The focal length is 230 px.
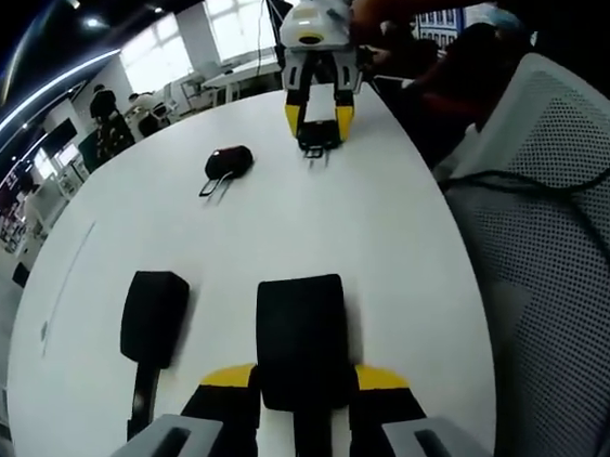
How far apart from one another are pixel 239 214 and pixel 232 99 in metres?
1.988

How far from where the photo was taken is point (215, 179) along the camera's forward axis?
0.266m

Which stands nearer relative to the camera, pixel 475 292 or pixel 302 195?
pixel 475 292

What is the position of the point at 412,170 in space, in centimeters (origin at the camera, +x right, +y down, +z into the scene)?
(11.4, -6.4, 22.1)

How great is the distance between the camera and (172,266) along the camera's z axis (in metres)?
0.187

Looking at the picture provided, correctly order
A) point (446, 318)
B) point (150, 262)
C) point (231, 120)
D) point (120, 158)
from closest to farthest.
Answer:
point (446, 318)
point (150, 262)
point (231, 120)
point (120, 158)

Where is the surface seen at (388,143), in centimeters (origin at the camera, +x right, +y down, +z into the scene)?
(10.4, -11.0, 26.3)

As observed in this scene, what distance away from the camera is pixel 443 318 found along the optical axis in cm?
12.1

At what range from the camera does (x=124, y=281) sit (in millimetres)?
188

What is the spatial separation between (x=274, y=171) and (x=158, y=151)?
1.220 feet

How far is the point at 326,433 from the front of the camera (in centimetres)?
8.6

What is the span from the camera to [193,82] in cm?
310.6

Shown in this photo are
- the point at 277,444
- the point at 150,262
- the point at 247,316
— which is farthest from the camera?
the point at 150,262

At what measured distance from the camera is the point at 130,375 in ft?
0.391

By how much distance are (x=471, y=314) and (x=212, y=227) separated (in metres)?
0.231

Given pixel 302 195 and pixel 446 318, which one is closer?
pixel 446 318

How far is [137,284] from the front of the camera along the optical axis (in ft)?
0.459

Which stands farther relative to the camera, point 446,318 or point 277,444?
point 446,318

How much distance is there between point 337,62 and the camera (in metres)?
0.232

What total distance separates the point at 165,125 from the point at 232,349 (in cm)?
409.6

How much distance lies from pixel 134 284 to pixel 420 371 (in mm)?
211

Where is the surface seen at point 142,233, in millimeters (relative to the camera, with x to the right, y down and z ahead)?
(-201, 0, 233)

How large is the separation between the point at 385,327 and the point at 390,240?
68 mm
